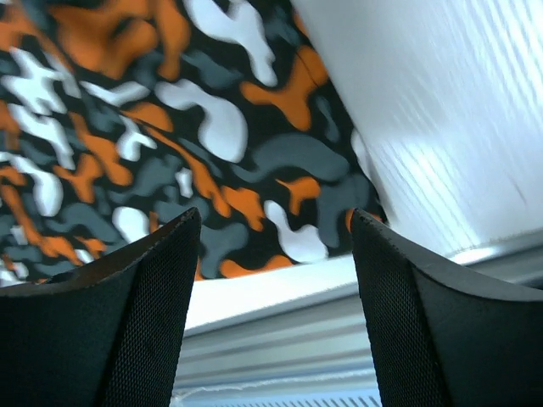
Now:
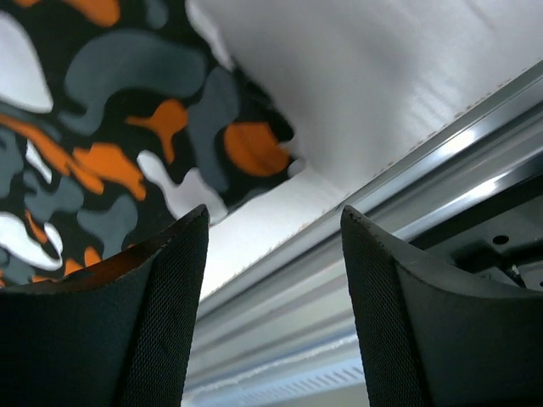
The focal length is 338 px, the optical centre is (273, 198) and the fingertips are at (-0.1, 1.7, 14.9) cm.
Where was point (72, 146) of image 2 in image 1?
[224, 183]
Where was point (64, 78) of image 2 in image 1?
[255, 149]
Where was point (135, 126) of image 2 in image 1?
[280, 186]
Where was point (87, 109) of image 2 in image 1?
[259, 170]
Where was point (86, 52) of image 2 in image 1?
[277, 139]
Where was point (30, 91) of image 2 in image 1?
[224, 148]
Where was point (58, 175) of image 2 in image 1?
[197, 195]
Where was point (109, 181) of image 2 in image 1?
[236, 211]
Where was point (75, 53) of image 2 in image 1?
[270, 138]
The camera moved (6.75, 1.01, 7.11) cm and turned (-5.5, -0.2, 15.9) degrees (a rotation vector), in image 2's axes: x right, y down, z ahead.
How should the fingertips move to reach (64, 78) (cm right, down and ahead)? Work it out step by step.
In image 1: (255, 149)
Lens distortion: small
With the camera's turn undone = (255, 149) rotated by (5.5, 0.2, -15.9) degrees = (238, 123)
Shift in x = 238 − 64 = 174 px
Pixels from centre = 238 − 273 = -35 px
Depth = (focal length × move right − pixels from centre × move ahead) / shift = (338 × 6.75 − (-35) × 7.11) / 174 = (2281.5 − (-248.85)) / 174 = 2530.35 / 174 = 14.5 cm
Right of the camera = (x − centre x) × depth / focal length = (64 − 273) × 14.5 / 338 = -9.0 cm
Down from the camera = (y − centre y) × depth / focal length = (78 − 198) × 14.5 / 338 = -5.1 cm
Offset = (right, down, depth) − fingertips = (-9.0, -5.1, 14.5) − (-0.1, 1.7, 14.9) = (-8.9, -6.8, -0.4) cm
Would the fingertips close on that exact spot? no
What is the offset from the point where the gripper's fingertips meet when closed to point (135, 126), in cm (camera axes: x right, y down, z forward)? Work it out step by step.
In image 1: (280, 186)
Lens distortion: small
With the camera's turn undone = (280, 186) rotated by (5.5, 0.2, -15.9) degrees = (273, 152)
Shift in x = 273 − 135 = 138 px
Pixels from centre = 273 − 273 = 0 px
Depth = (focal length × move right − pixels from centre × move ahead) / shift = (338 × 6.75 − 0 × 7.11) / 138 = (2281.5 − 0) / 138 = 2281.5 / 138 = 16.5 cm
Right of the camera = (x − centre x) × depth / focal length = (135 − 273) × 16.5 / 338 = -6.7 cm
Down from the camera = (y − centre y) × depth / focal length = (126 − 198) × 16.5 / 338 = -3.5 cm
Offset = (right, down, depth) − fingertips = (-6.7, -3.5, 16.5) − (-0.1, 1.7, 14.9) = (-6.6, -5.2, 1.6) cm
Would the fingertips close on that exact spot? no
